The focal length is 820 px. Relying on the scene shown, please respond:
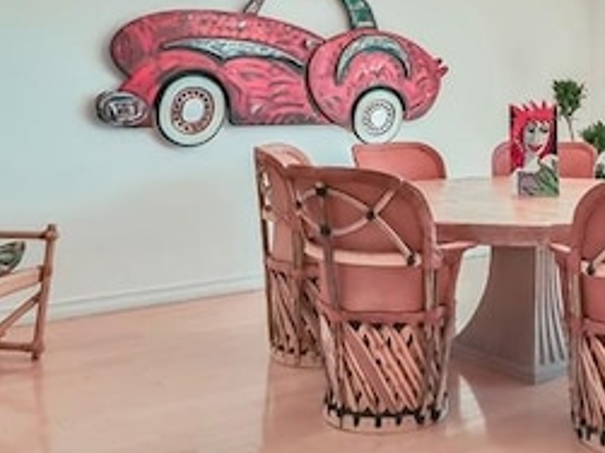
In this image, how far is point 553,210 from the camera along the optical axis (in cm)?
290

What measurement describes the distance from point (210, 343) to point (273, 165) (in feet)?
3.97

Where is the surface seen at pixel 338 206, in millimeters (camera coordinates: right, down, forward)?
(126, -70, 2709)

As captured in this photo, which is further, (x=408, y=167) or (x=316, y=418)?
(x=408, y=167)

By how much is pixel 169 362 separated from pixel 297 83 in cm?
211

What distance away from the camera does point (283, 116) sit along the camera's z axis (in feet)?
17.1

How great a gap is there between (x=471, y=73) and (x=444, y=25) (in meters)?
0.43

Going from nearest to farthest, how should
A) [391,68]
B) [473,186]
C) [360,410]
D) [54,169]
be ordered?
[360,410] < [473,186] < [54,169] < [391,68]

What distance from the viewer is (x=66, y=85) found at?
4.65 metres

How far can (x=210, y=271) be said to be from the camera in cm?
514

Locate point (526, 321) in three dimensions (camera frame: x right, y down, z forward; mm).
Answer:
(948, 404, 3384)

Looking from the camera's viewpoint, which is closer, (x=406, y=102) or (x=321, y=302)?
(x=321, y=302)

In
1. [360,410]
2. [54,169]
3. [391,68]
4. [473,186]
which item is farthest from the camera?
[391,68]

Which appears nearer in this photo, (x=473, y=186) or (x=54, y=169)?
(x=473, y=186)

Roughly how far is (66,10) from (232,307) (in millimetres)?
1843

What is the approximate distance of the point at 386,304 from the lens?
276cm

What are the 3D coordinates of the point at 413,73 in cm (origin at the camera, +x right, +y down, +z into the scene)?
(78, -107, 561)

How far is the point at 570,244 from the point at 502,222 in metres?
0.24

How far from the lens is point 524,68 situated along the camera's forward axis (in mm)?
6184

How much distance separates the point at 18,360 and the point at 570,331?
253cm

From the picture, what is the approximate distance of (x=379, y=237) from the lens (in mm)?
2680

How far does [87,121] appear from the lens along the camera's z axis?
15.5ft

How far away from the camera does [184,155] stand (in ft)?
16.4
